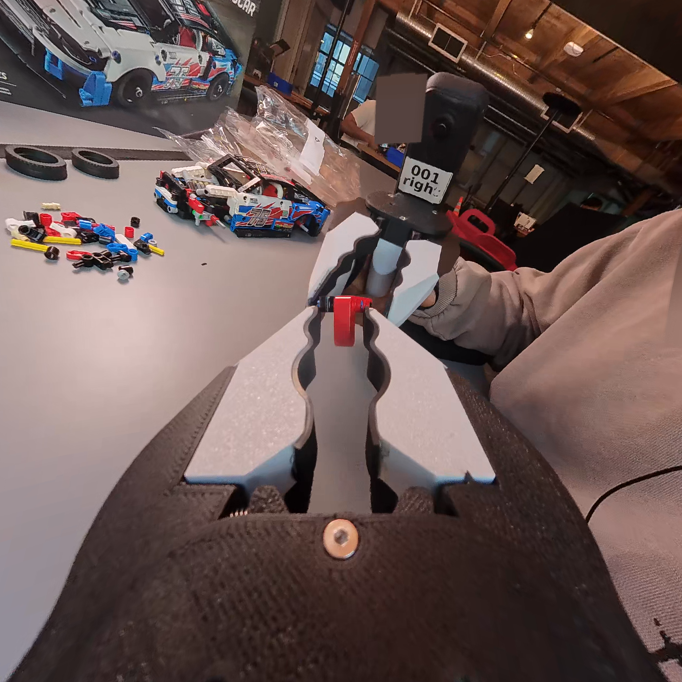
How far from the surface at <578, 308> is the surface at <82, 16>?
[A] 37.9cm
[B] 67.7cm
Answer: [B] 67.7cm
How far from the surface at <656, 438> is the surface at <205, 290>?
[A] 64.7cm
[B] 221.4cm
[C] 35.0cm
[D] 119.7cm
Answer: [C] 35.0cm
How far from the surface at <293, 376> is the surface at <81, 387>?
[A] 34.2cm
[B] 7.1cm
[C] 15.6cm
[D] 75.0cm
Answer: [C] 15.6cm
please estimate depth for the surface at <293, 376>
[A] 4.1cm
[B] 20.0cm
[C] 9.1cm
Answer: [C] 9.1cm
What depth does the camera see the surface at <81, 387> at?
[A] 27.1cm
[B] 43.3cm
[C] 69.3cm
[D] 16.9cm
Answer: [D] 16.9cm
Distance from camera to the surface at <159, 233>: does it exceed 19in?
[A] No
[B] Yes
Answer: [A] No
